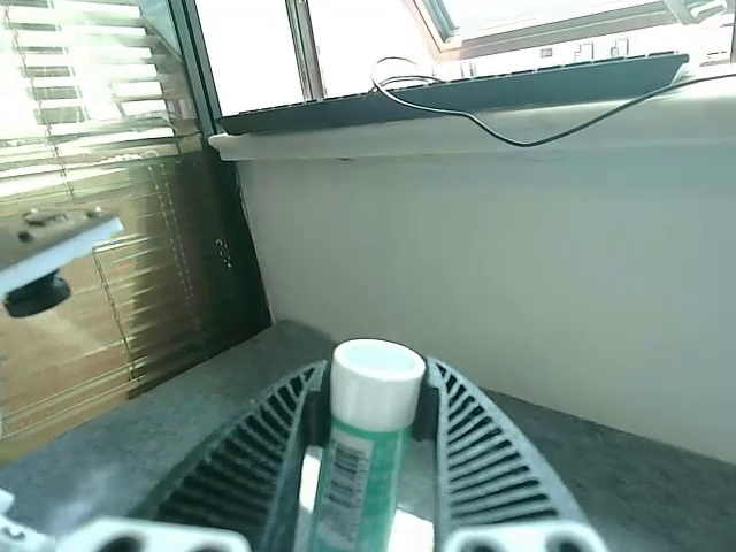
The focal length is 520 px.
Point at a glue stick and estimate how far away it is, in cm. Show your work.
Location: (376, 374)
Edges: (328, 443), (402, 453)
Size in pixels = sqrt((402 - 328)**2 + (453 - 443)**2) = 75 px
True size ~ 1.7 cm
Depth = focal length * true size / size in pixels = 520 * 1.7 / 75 = 11.8 cm
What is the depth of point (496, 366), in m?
0.514
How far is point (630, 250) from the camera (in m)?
0.384
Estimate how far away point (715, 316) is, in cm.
36.1
